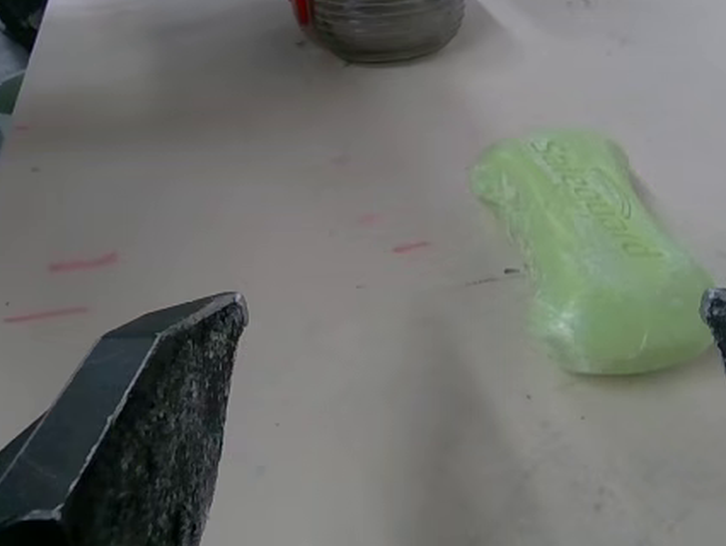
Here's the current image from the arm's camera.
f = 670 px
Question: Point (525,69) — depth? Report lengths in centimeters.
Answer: I'd estimate 27.9 centimeters.

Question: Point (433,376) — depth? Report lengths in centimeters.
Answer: I'd estimate 16.3 centimeters.

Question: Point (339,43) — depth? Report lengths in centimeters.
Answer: I'd estimate 28.2 centimeters.

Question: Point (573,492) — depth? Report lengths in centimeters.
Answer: I'd estimate 13.8 centimeters.

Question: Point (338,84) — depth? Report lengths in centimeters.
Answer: I'd estimate 27.9 centimeters.

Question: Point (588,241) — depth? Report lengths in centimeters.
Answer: I'd estimate 17.0 centimeters.

